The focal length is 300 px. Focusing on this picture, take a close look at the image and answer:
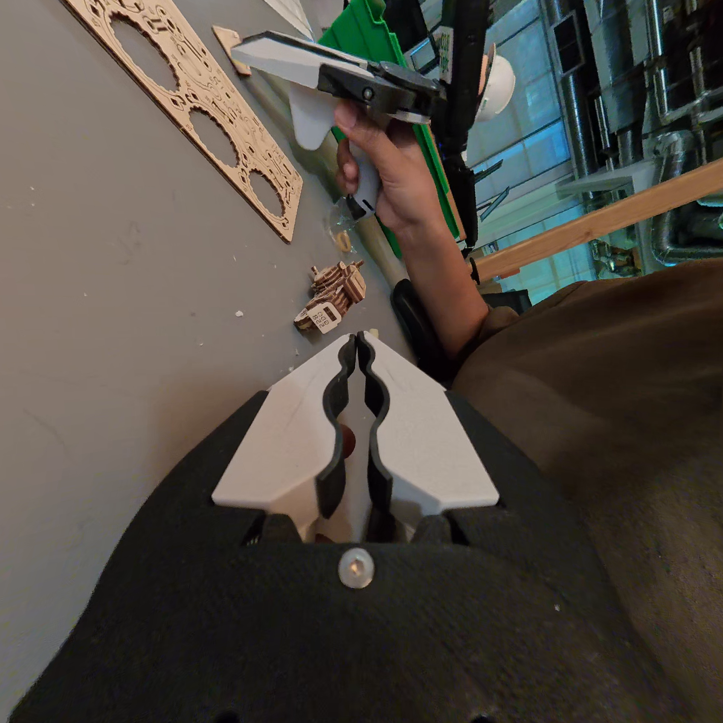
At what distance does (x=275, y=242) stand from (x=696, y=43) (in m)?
4.769

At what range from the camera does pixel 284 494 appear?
0.214 feet

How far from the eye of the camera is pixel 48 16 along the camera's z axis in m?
0.119

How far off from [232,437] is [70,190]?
0.363 feet

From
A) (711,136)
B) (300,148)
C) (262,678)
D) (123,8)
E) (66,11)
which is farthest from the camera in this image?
(711,136)

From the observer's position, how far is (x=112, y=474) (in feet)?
0.313

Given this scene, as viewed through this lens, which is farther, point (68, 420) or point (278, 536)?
point (68, 420)

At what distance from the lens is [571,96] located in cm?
435.8

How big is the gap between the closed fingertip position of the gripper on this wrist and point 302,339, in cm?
6.5

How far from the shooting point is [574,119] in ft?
14.549

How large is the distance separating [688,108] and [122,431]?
4.641m

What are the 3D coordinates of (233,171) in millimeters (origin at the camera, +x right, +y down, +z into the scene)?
(-78, -117, 186)

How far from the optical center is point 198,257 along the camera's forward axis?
148 millimetres

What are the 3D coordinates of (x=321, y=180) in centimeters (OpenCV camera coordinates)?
(-4.1, -18.5, 31.1)

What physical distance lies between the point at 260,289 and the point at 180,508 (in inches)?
5.60

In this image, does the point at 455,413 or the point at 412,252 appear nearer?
the point at 455,413

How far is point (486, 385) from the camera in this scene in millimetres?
299

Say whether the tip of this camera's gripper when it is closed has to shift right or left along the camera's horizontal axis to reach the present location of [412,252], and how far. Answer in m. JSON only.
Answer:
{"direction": "right", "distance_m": 0.057}

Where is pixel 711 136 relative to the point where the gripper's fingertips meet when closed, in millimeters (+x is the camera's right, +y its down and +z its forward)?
(3150, -2007, 2577)

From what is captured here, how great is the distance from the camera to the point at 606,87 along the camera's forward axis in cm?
371.3

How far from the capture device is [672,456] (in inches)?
6.98

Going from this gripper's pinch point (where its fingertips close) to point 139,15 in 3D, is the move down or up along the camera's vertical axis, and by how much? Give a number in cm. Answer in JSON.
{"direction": "up", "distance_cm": 16.3}

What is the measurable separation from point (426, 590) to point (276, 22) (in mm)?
504

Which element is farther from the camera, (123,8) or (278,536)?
(123,8)

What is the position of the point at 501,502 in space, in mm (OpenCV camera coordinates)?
(30, 30, 64)

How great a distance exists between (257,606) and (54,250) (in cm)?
12.3

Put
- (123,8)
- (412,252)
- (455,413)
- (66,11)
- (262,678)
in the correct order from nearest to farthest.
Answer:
(262,678) < (455,413) < (66,11) < (123,8) < (412,252)
